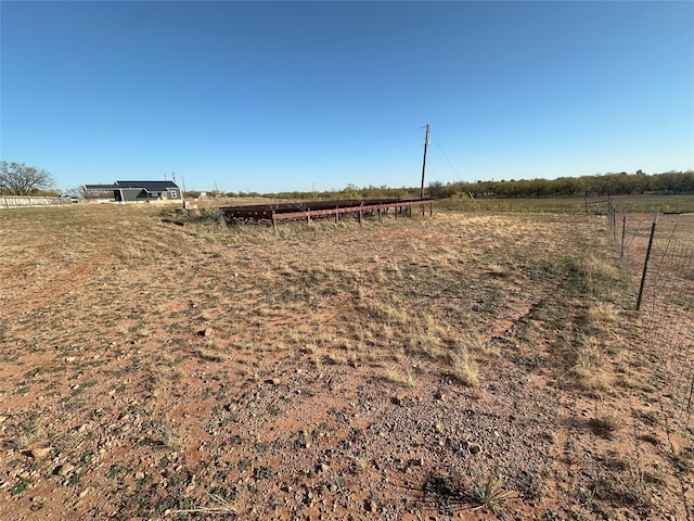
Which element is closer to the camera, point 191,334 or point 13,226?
point 191,334

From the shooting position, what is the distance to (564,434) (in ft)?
9.19

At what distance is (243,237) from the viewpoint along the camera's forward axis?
1437cm

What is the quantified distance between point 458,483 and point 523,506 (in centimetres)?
44

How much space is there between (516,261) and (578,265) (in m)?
1.66

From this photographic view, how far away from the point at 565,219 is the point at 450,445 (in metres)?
29.2

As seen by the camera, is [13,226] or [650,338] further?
[13,226]

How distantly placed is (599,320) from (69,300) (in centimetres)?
1054

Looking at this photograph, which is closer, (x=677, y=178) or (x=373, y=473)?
(x=373, y=473)

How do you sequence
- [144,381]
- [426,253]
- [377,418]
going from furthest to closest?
[426,253] > [144,381] > [377,418]

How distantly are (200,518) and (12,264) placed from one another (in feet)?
37.0

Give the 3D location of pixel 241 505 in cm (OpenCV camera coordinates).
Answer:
(-76, 177, 219)

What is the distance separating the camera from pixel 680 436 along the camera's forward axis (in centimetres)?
276

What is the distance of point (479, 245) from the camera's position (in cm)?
1335

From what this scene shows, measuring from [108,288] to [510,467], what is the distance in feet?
28.9

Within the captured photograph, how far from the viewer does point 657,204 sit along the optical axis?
111 feet

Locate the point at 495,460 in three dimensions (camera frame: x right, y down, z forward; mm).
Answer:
(1236, 1671, 2535)

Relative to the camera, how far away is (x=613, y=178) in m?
55.9

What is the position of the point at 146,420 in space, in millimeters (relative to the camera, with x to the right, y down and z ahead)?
(-2026, 1620, 3074)

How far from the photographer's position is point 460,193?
4747 centimetres

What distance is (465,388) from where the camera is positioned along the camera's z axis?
3.57m

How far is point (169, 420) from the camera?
3074 millimetres

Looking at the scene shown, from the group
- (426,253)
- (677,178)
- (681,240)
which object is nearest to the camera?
(426,253)
